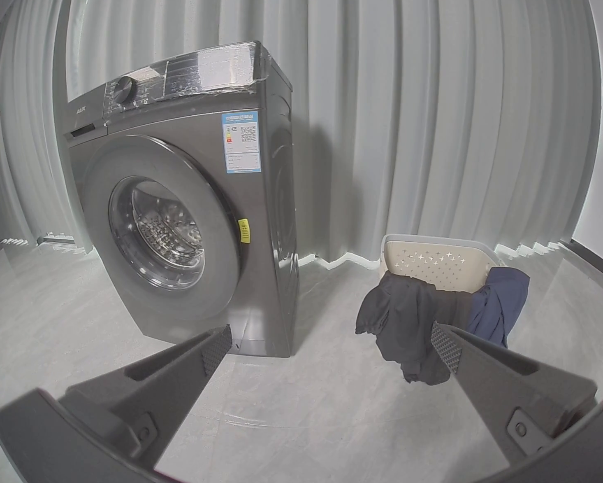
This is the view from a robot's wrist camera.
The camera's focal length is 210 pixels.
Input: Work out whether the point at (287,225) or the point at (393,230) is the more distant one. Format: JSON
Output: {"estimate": "point at (393,230)"}
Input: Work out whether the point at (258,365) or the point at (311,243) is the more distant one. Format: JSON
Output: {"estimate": "point at (311,243)"}
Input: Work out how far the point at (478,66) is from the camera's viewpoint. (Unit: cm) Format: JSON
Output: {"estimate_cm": 61.3}
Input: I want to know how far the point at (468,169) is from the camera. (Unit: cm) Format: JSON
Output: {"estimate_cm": 87.8}
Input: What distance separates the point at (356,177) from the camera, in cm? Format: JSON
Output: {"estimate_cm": 98.2}
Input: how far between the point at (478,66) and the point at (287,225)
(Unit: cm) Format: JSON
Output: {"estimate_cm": 119.6}
